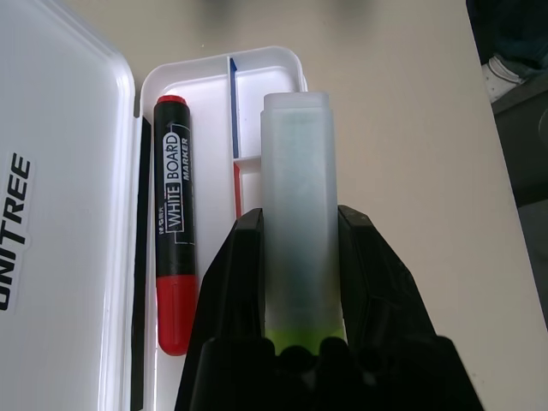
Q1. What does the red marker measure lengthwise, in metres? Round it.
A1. 0.12 meters

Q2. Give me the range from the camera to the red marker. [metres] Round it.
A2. 0.15 meters

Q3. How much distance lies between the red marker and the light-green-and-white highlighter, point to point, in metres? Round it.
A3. 0.07 meters

